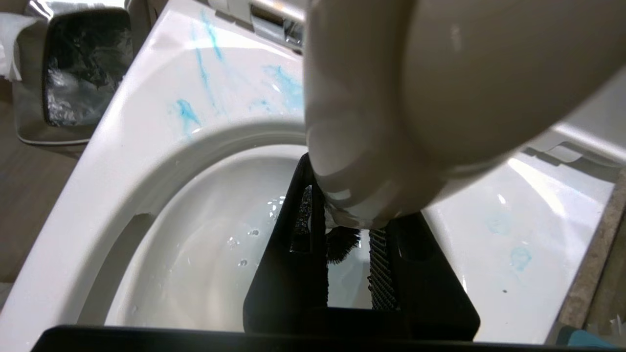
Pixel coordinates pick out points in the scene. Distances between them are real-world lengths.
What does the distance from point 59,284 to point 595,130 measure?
389mm

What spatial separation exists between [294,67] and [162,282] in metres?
0.26

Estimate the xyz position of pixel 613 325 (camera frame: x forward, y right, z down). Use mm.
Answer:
(507, 487, 244)

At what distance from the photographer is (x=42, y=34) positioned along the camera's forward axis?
401 millimetres

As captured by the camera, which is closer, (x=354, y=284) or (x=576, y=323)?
(x=354, y=284)

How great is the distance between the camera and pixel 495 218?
0.24 meters

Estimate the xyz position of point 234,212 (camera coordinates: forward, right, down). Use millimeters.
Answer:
(359, -90, 42)

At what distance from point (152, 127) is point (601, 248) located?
750 millimetres

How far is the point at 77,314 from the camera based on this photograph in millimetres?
244

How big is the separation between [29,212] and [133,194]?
518 millimetres

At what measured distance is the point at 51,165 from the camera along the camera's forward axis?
582mm

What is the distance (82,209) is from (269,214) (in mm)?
193

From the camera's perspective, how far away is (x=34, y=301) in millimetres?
230

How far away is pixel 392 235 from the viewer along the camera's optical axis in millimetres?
90

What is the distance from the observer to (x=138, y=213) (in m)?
0.27

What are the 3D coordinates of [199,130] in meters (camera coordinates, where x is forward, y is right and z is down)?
(0.254, -0.093, -0.037)

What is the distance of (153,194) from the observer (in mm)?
270

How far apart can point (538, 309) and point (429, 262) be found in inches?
8.30

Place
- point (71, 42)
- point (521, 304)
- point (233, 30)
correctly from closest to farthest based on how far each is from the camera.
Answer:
point (521, 304) < point (233, 30) < point (71, 42)

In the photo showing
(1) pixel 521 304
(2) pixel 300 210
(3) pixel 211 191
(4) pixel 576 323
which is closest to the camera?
(2) pixel 300 210

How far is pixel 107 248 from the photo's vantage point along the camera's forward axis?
0.25 metres

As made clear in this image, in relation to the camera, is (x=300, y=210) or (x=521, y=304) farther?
(x=521, y=304)

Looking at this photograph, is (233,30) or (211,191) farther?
(211,191)
